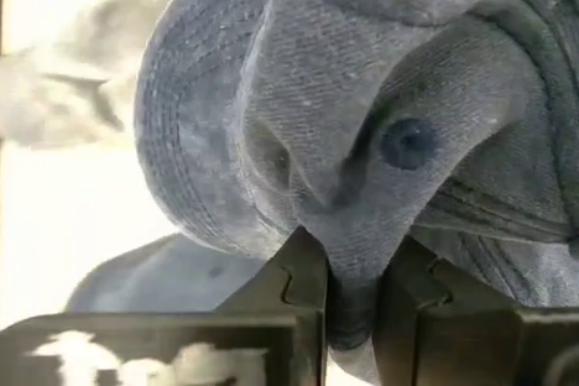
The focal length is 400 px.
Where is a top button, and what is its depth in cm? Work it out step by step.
Pixel: (407, 142)
Edge pixels: (381, 144), (434, 144)
Apparent span = 434 - 381 = 53 px
Actual span ~ 1.1 cm
Depth = focal length * actual span / apparent span = 400 * 1.1 / 53 = 8.3 cm
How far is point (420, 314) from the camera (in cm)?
6.1
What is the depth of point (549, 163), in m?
0.097
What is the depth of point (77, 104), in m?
0.415
